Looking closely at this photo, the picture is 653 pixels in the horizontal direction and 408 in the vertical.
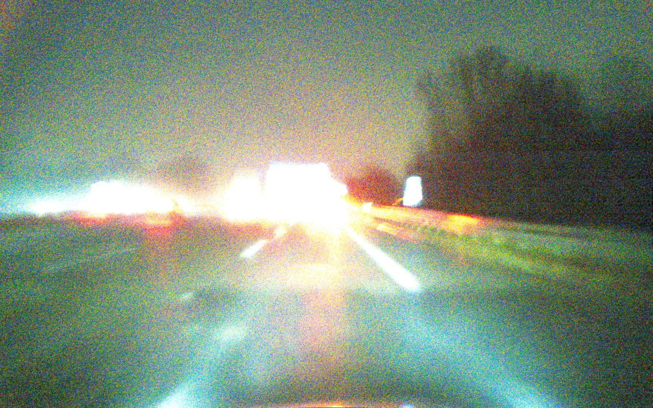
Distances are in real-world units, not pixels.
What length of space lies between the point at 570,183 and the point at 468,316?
1644 cm

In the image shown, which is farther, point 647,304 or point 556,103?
point 556,103

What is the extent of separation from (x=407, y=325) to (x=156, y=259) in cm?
928

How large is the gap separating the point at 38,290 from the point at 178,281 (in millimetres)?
2480

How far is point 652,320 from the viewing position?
7259 millimetres

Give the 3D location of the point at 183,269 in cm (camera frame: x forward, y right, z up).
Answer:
(1228, -333, -147)

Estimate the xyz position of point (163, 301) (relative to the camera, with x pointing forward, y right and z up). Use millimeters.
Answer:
(8447, -2584, -1484)

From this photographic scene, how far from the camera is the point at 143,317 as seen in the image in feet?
23.8

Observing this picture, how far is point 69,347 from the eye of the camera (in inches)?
227

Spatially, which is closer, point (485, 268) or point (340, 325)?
point (340, 325)

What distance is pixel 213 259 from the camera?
14195mm

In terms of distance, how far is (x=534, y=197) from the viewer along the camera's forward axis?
78.9ft

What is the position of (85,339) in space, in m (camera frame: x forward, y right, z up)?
(6.22, -2.79, -1.50)

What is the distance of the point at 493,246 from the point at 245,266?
7930 mm

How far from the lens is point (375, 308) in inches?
313

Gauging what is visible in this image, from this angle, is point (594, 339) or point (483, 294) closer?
point (594, 339)

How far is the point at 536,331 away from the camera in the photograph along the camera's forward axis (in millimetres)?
6730

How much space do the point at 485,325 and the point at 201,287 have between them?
5.10 m

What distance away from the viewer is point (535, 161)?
77.9 ft

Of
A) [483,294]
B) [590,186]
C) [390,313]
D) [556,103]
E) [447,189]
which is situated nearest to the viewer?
[390,313]

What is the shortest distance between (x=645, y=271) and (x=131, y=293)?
8759 millimetres

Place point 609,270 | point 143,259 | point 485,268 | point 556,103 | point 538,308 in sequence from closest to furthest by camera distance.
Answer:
point 538,308 → point 609,270 → point 485,268 → point 143,259 → point 556,103

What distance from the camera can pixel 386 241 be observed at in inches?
1544
